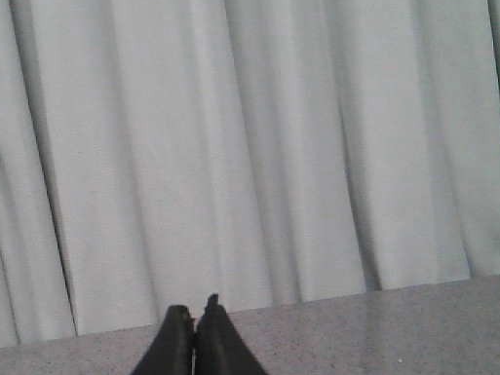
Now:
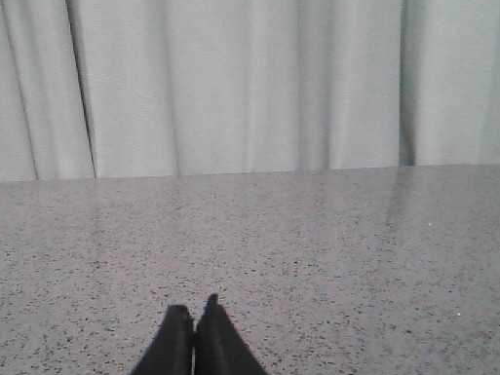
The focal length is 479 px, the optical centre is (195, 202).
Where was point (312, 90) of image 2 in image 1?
[275, 229]
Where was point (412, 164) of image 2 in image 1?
[379, 289]
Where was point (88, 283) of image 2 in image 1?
out of view
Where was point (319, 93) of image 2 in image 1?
[281, 232]
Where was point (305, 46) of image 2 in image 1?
[263, 192]
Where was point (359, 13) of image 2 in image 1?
[305, 162]
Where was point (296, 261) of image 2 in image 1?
out of view
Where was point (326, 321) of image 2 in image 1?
out of view
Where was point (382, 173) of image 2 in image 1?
[352, 302]
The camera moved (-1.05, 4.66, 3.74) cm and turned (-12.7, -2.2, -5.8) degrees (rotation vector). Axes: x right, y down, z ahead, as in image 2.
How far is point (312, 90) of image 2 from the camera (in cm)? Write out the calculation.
Same point in image 1: (275, 229)
Lens distortion: small
With the camera's turn undone = (275, 229) rotated by (12.7, 2.2, 5.8) degrees = (297, 131)
Parallax in y = 131 - 90 = 41 px
Pixels from centre = 131 - 202 = -71 px
Depth = (focal length * move down - pixels from centre * move ahead) / parallax = (479 * 4.66 - (-71) * 3.74) / 41 = (2232.14 - (-265.54)) / 41 = 2497.68 / 41 = 60.9 cm
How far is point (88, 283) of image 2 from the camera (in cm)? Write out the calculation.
Same point in image 1: out of view, so can't triangulate
Depth by eye: about 35.2 cm
